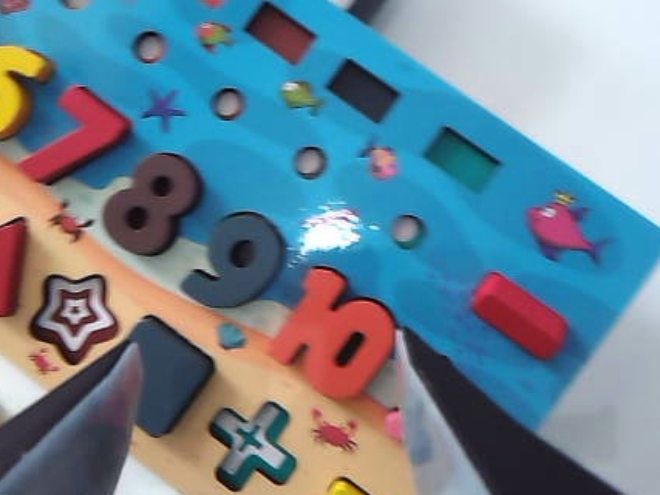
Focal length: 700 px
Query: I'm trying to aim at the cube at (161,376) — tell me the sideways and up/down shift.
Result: I'd say 4.4 centimetres left and 7.5 centimetres down.
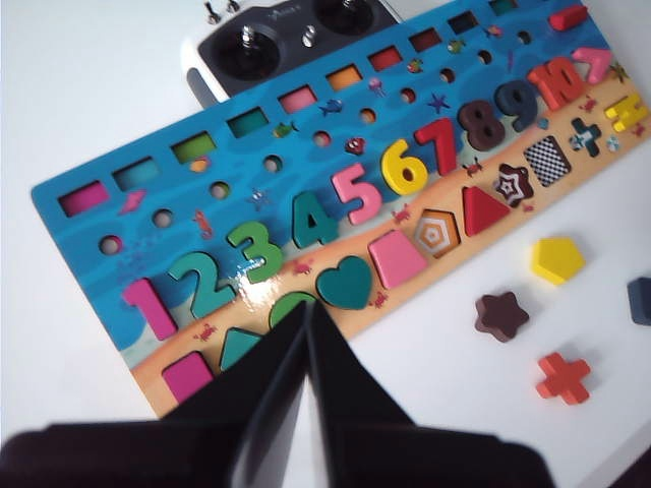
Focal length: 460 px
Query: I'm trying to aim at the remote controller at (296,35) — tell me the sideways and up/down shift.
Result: I'd say 3.4 centimetres left and 6.5 centimetres up.
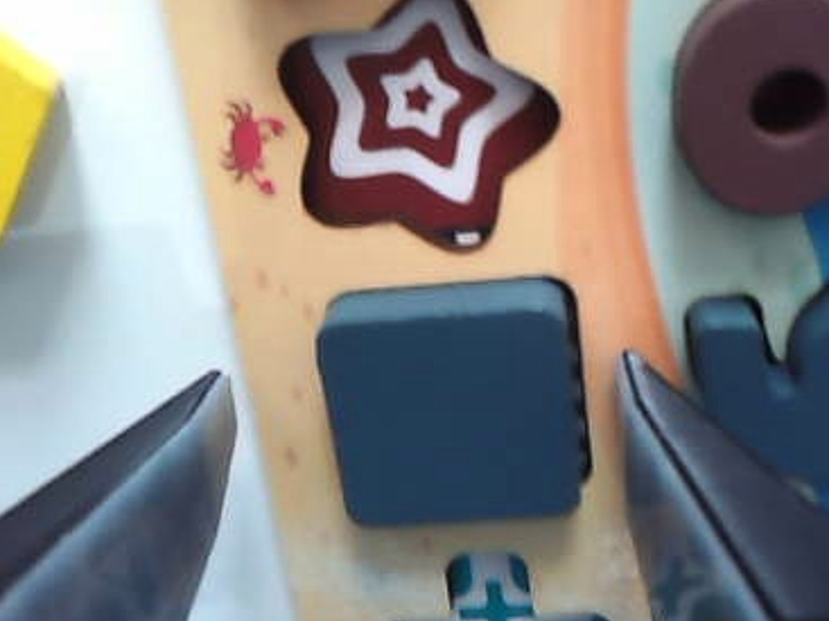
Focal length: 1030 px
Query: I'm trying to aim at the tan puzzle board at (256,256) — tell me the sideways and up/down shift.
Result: I'd say 2.2 centimetres left and 1.7 centimetres up.
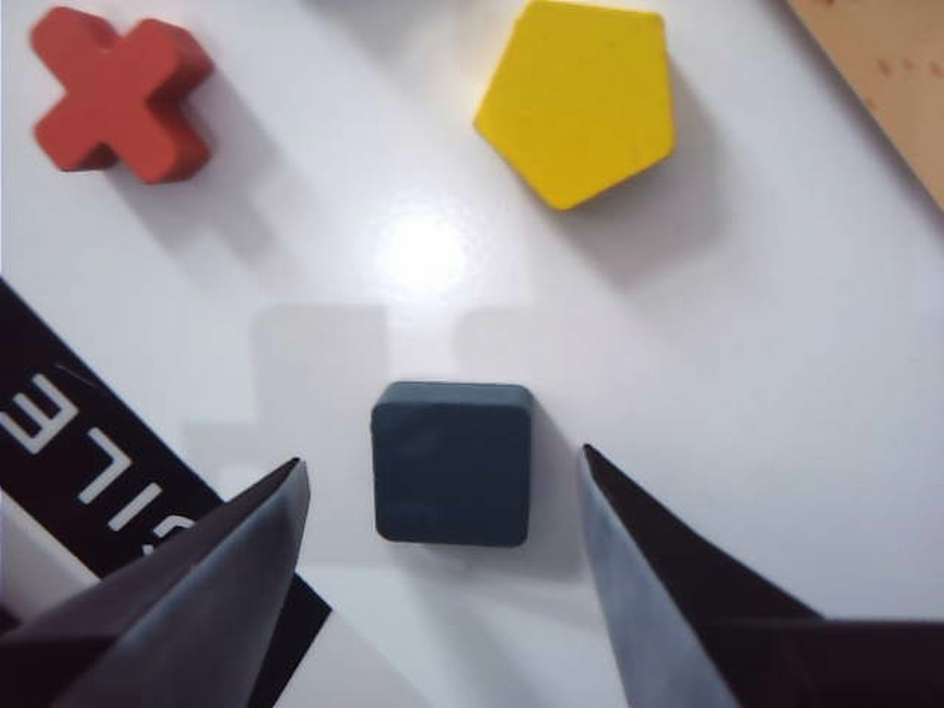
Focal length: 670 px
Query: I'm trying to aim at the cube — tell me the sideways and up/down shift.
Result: I'd say 0.2 centimetres right and 0.3 centimetres up.
